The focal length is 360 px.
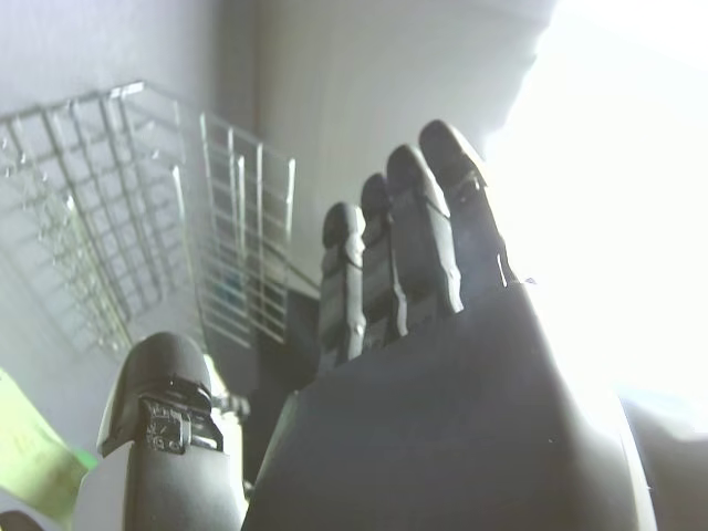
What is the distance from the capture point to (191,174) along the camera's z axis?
36.5cm

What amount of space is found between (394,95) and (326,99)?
0.074 metres

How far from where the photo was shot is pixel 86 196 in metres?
0.283

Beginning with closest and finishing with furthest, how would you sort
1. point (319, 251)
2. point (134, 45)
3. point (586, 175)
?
point (134, 45) → point (586, 175) → point (319, 251)

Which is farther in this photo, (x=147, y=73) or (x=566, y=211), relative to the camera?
(x=566, y=211)

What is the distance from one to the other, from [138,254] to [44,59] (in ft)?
0.609

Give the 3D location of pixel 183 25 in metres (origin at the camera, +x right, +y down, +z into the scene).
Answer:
(-0.153, -0.200, 0.283)

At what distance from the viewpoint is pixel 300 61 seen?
36.5cm

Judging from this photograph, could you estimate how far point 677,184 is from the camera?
1.086 feet

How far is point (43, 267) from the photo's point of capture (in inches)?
11.05

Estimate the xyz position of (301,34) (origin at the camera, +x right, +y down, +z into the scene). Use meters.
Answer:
(-0.071, -0.236, 0.350)

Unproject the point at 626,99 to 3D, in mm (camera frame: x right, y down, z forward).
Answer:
(215, -150, 301)

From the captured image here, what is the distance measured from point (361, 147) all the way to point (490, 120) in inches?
5.57

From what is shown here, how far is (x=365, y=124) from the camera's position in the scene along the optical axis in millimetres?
389

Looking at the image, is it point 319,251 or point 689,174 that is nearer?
point 689,174

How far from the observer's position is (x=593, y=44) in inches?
11.30

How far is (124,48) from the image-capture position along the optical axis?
254 millimetres

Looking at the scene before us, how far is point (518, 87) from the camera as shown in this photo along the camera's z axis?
322 millimetres

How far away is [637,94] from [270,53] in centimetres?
34.4

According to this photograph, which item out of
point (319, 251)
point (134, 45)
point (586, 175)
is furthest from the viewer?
point (319, 251)

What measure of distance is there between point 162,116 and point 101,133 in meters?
0.053

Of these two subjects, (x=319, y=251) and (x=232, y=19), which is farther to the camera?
(x=319, y=251)

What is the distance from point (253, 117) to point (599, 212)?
38.6 centimetres
